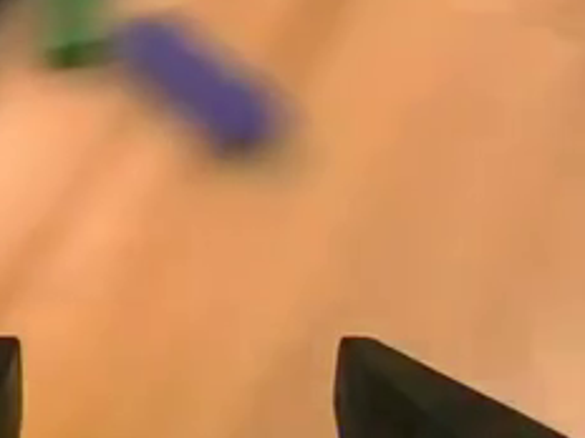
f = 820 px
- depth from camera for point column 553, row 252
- Approximately 29 cm.
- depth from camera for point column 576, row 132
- Approximately 31 cm.
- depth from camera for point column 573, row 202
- Approximately 30 cm.
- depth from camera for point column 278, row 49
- Approximately 34 cm.
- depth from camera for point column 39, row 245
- Approximately 30 cm.
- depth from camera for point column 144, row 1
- Approximately 35 cm.
